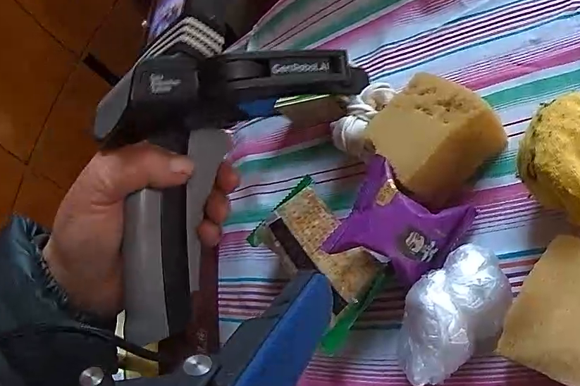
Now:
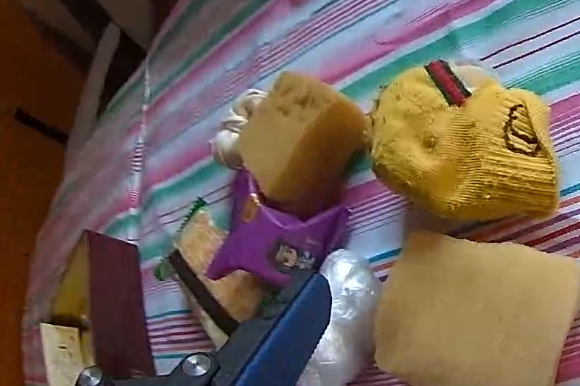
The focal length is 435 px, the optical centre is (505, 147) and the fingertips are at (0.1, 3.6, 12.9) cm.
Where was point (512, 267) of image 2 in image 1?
out of view
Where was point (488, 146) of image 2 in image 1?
out of view
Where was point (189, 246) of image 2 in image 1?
[295, 218]
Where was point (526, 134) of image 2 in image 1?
out of view
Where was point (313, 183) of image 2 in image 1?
[448, 180]
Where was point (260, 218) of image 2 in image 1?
[395, 203]
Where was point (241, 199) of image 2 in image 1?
[374, 183]
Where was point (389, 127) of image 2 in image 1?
[555, 140]
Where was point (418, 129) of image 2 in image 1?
out of view
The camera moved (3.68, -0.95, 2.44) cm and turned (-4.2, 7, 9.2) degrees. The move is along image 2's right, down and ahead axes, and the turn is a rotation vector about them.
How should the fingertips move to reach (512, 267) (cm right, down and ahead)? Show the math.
Same point in image 1: out of view, so can't triangulate
Depth: about 12.9 cm
Right of the camera = (x - centre x) * depth / focal length = (512 - 505) * 12.9 / 435 = 0.2 cm
Down from the camera = (y - centre y) * depth / focal length = (267 - 147) * 12.9 / 435 = 3.6 cm
Offset = (right, down, depth) - fingertips = (0.2, 3.6, 12.9) - (0.1, 3.6, 12.9) = (0.1, 0.0, 0.0) cm
Is that point where the fingertips would close? yes
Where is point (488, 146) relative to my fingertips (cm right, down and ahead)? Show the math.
Same point in image 1: out of view, so can't triangulate
Depth: about 14.3 cm
Right of the camera = (x - centre x) * depth / focal length = (488 - 505) * 14.3 / 435 = -0.6 cm
Down from the camera = (y - centre y) * depth / focal length = (146 - 147) * 14.3 / 435 = 0.0 cm
Offset = (right, down, depth) - fingertips = (-0.6, 0.0, 14.3) - (0.1, 3.6, 12.9) = (-0.7, -3.6, 1.4) cm
Is that point where the fingertips would close? no
